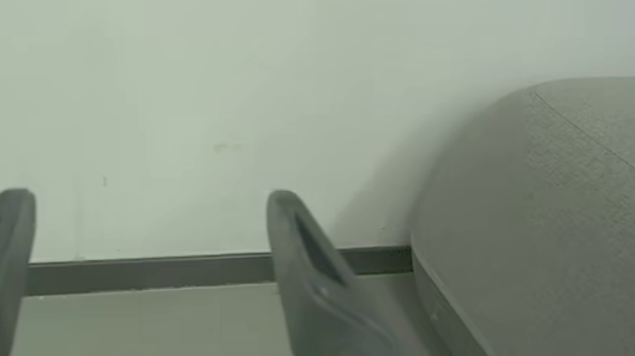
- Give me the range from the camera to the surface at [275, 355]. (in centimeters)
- Depth: 67.8 centimeters.
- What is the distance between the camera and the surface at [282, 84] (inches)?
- Somewhere near 23.8 inches.
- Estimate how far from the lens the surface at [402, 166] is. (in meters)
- 0.739 meters, roughly.
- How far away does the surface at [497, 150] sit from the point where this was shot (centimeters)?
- Estimated at 63.6 centimeters.
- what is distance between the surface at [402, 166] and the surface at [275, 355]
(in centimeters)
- Looks like 26.6 centimeters.
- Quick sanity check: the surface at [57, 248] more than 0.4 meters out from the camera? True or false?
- true
